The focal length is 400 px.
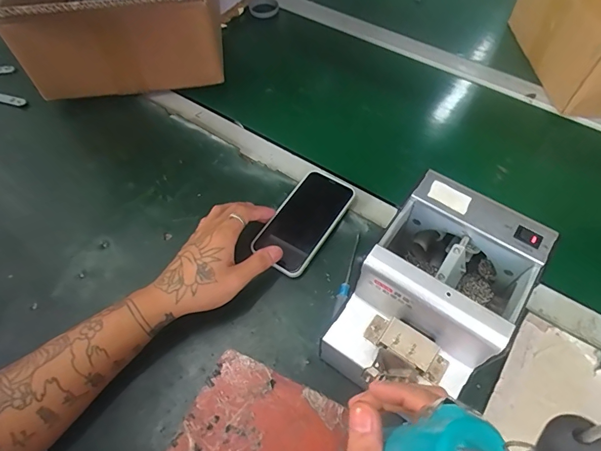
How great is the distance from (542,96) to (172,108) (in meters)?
0.588

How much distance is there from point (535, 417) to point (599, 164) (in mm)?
420

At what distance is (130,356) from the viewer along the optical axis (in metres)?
0.400

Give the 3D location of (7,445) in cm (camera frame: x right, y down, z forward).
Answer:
(-25.3, 19.0, 34.4)

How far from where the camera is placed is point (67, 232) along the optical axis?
527mm

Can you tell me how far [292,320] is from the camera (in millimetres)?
453

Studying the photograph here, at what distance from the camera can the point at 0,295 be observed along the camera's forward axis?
1.574 ft

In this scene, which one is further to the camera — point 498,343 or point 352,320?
point 352,320

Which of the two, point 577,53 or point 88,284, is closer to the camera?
point 88,284

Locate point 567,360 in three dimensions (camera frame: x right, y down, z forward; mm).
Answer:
(284, 144, 423)

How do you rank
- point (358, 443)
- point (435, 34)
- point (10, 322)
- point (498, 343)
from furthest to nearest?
point (435, 34) > point (10, 322) > point (498, 343) > point (358, 443)

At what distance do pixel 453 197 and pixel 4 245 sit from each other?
55.3cm

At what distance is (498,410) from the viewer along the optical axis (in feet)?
1.308

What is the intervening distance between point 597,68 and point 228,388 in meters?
0.620

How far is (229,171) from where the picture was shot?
1.826 ft

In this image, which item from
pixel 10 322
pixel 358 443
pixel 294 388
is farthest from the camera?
pixel 10 322

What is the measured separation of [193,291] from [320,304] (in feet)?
0.476

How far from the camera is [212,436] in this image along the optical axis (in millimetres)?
358

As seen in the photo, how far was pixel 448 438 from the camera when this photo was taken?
17.1 cm

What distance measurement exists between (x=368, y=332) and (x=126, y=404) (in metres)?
0.260

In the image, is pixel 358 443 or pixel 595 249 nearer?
pixel 358 443

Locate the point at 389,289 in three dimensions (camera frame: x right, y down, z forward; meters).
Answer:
(0.074, 0.054, 0.332)

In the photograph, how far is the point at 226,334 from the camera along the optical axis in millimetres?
445
